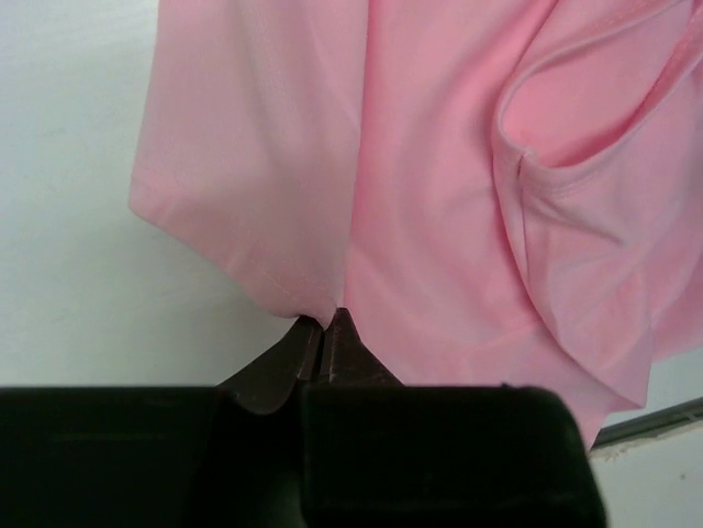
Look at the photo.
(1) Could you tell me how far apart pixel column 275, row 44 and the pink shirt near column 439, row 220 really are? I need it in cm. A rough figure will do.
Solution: distance from pixel column 275, row 44 to the pink shirt near column 439, row 220 is roughly 10 cm
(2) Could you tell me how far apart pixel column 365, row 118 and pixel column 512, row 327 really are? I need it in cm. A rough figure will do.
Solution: distance from pixel column 365, row 118 to pixel column 512, row 327 is roughly 13 cm
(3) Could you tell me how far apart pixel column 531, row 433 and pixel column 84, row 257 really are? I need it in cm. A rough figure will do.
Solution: distance from pixel column 531, row 433 to pixel column 84, row 257 is roughly 20 cm
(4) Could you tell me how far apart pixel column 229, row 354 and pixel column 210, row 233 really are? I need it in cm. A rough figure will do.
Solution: distance from pixel column 229, row 354 to pixel column 210, row 233 is roughly 7 cm
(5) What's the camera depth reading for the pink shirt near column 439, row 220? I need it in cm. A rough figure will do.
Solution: From the lens, the pink shirt near column 439, row 220 is about 20 cm away.
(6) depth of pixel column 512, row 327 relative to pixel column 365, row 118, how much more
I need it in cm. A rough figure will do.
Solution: How much farther pixel column 512, row 327 is than pixel column 365, row 118 from the camera: 5 cm.
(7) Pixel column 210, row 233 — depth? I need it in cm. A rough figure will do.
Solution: The estimated depth of pixel column 210, row 233 from the camera is 19 cm.
